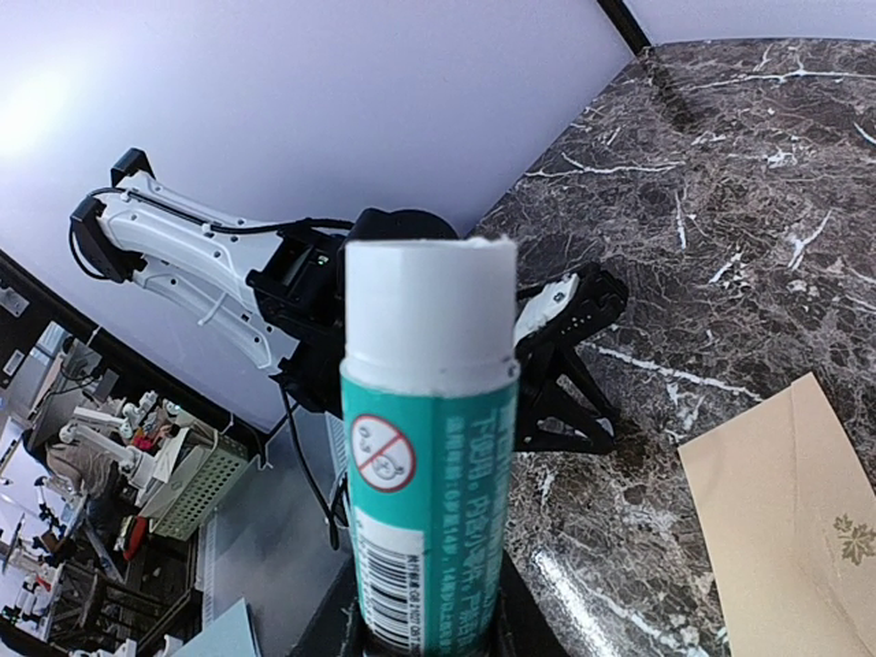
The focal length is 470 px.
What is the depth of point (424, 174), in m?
0.69
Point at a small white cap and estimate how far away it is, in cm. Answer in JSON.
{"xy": [430, 301], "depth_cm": 5.0}
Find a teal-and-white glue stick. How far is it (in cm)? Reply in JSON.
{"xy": [430, 370], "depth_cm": 5.0}
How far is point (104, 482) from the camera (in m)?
2.72
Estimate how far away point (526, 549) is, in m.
0.33
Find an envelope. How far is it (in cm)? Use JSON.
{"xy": [783, 492], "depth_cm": 21.2}
